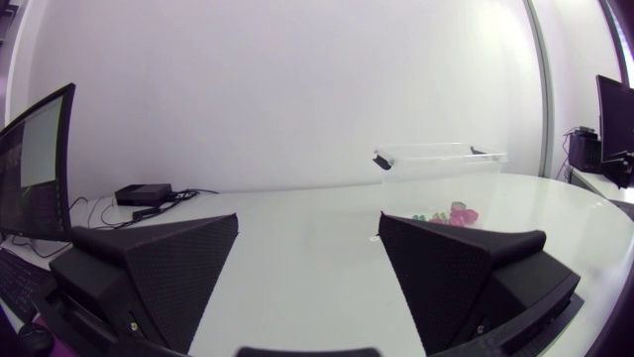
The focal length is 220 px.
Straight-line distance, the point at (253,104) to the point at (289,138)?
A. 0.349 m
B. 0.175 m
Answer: B
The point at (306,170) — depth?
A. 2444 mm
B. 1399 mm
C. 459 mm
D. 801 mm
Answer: D
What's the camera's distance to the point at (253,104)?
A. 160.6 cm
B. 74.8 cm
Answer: B
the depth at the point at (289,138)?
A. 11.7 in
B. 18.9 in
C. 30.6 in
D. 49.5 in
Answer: C
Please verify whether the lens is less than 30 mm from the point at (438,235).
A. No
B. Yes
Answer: A
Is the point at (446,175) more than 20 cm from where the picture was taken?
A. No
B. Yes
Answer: B
